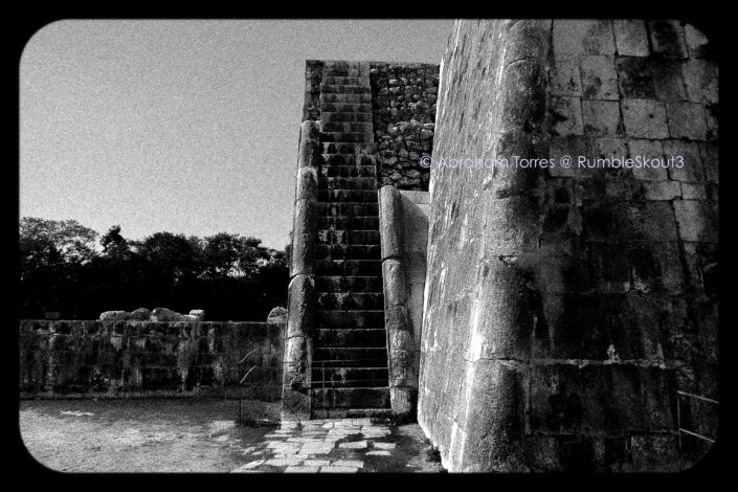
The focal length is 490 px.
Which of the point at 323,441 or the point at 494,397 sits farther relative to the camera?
the point at 323,441

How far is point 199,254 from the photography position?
129ft

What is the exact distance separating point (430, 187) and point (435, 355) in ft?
10.8

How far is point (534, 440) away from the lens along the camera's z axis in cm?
290

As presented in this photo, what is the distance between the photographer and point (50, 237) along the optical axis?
107 feet

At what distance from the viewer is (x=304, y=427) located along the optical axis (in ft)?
18.8

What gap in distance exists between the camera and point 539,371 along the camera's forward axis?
2.99 m

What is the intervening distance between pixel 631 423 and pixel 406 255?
502cm

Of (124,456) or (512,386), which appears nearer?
(512,386)

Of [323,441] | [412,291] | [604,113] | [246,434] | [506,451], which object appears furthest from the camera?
[412,291]

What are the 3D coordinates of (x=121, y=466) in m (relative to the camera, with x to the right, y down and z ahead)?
(-2.48, 2.21, 4.96)

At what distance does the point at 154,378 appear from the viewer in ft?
32.4

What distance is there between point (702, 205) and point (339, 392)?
4.54 m

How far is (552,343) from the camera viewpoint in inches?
119

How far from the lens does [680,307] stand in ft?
10.5

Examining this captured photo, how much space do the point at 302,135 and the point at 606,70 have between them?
706 centimetres

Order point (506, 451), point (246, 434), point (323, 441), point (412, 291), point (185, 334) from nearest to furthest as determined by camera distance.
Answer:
point (506, 451) < point (323, 441) < point (246, 434) < point (412, 291) < point (185, 334)

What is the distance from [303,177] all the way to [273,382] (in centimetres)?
435

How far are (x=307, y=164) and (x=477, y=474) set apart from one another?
299 inches

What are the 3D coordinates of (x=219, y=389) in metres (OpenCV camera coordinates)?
(-3.03, 2.91, 10.02)

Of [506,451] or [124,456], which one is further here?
[124,456]

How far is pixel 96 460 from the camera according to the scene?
5.22 m

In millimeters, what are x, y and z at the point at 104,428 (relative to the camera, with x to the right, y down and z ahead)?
(-3758, 2592, 7020)
